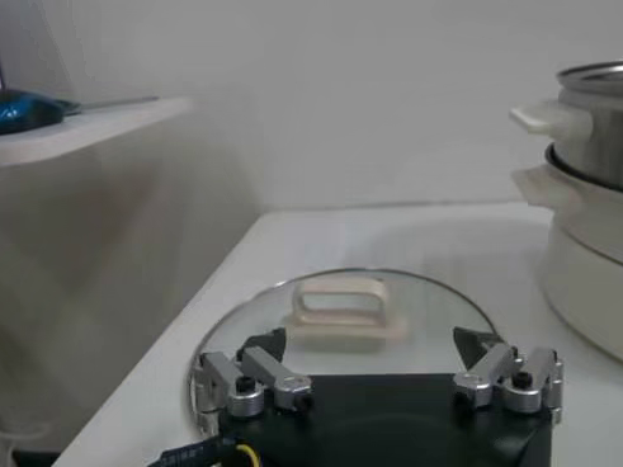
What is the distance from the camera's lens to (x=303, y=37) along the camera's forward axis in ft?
2.069

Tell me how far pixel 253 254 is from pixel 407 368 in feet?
1.023

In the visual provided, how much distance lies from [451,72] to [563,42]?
159 millimetres

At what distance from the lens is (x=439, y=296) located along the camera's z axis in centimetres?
44.0

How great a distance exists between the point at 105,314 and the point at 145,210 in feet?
0.917

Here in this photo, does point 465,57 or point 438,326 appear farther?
point 465,57

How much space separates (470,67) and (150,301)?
74.3 centimetres

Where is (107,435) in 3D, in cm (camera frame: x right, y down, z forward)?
(-15.7, 15.7, 33.4)

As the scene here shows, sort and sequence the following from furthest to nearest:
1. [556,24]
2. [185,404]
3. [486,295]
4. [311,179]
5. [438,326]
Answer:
[311,179], [556,24], [486,295], [438,326], [185,404]

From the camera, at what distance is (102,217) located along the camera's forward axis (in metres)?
0.829

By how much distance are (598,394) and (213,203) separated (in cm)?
64.3

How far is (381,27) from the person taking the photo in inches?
23.72

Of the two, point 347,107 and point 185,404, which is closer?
point 185,404

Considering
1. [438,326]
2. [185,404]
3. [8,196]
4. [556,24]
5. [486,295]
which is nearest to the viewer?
[185,404]

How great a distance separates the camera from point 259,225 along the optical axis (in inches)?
27.66

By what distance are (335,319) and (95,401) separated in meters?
0.931

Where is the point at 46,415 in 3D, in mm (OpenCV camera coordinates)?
(-667, 460, 1106)

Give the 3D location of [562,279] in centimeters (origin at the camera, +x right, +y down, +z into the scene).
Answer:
(22.7, 4.2, 35.6)

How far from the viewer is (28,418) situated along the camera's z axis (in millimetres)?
1123

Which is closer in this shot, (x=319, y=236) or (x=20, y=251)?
(x=319, y=236)

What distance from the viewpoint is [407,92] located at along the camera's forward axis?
63.0cm

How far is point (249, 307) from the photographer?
471mm

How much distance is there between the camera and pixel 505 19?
1.850ft
